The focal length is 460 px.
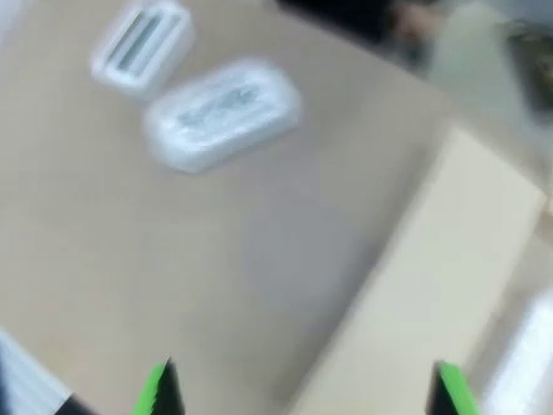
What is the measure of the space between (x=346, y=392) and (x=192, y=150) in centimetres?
31.8

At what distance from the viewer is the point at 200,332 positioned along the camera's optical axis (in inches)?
20.84

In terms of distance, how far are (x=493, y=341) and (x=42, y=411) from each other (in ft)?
2.33

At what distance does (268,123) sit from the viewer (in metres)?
0.53

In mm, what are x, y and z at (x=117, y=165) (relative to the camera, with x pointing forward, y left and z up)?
(586, 212, 58)

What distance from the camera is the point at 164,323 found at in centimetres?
53.5

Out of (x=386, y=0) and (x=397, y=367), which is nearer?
(x=397, y=367)

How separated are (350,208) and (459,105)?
0.21 meters

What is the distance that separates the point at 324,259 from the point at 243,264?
0.10 m

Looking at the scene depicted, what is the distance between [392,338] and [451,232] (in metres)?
0.12

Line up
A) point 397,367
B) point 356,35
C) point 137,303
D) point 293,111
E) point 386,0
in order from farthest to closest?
point 356,35 → point 386,0 → point 293,111 → point 137,303 → point 397,367

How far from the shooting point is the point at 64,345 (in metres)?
0.54

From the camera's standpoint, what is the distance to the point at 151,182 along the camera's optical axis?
57.7 cm

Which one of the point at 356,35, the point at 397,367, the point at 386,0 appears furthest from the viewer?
the point at 356,35

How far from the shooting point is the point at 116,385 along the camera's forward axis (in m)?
0.52

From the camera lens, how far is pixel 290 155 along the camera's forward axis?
0.57m

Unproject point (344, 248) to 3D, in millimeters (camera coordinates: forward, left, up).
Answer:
(541, -82, -48)

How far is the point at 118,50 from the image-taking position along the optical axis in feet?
1.90

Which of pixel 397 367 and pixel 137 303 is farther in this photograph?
pixel 137 303

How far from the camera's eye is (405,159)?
0.56 metres

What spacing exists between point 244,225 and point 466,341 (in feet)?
0.95

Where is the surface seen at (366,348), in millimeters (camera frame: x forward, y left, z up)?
(396, -82, -128)

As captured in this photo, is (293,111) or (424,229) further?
(293,111)
